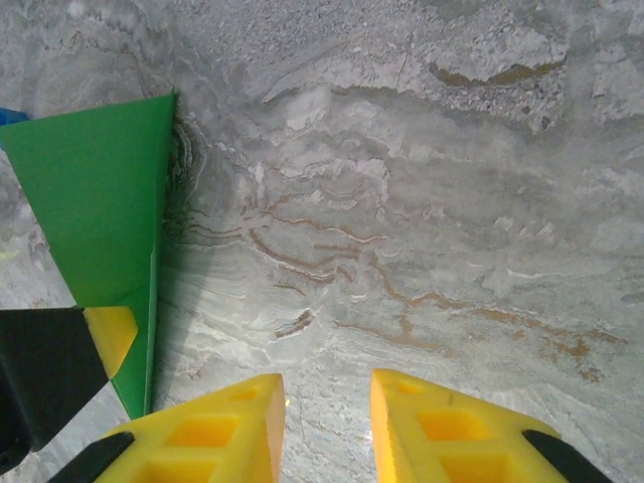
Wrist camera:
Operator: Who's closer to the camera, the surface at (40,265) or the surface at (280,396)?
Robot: The surface at (280,396).
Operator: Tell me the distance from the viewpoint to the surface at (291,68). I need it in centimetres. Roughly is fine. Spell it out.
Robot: Seventeen centimetres.
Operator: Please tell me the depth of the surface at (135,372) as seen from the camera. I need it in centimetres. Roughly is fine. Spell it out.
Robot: Twenty-three centimetres.
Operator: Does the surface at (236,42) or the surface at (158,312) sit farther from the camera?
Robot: The surface at (158,312).
